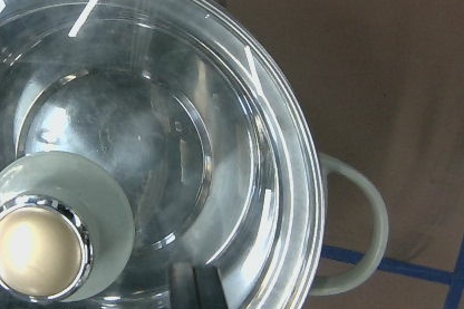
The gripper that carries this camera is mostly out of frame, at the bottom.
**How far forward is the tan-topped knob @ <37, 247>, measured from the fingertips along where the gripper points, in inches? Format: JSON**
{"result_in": 1.6}

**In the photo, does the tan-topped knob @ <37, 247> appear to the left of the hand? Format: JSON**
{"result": true}

